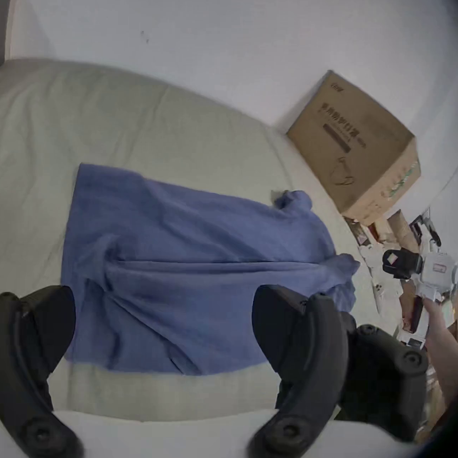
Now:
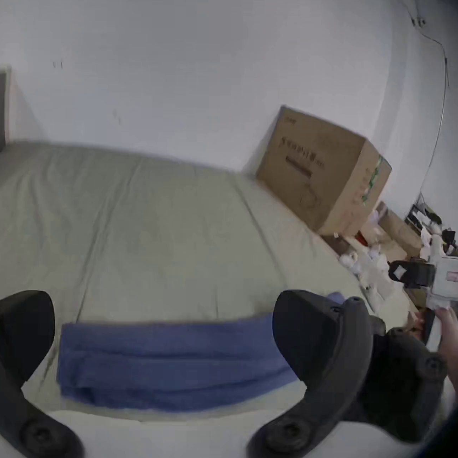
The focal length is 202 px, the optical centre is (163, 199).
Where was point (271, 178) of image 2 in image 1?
[302, 140]
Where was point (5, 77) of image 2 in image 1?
out of view
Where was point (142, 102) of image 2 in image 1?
[178, 24]
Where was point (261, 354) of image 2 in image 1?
hidden
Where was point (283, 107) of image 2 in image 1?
[330, 72]
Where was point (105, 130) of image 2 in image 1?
[127, 50]
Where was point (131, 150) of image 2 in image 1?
[155, 77]
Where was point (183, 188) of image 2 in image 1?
[217, 130]
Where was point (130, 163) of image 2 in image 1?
[155, 90]
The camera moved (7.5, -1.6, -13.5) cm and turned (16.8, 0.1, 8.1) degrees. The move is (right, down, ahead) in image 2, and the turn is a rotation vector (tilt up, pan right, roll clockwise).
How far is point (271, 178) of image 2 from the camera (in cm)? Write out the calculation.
Same point in image 1: (302, 140)
Lens distortion: too large to triangulate
Depth by eye ≈ 112.4 cm
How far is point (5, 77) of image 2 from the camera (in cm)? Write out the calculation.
Same point in image 1: out of view, so can't triangulate
Depth by eye ≈ 64.0 cm
